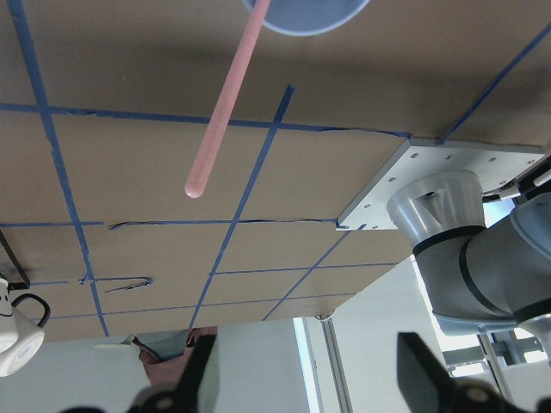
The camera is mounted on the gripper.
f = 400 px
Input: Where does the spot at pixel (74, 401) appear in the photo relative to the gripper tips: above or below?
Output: below
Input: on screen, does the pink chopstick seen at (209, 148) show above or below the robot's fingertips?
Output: above
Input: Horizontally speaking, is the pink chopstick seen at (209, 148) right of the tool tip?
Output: no
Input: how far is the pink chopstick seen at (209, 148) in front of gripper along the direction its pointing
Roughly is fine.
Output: approx. 0.06 meters
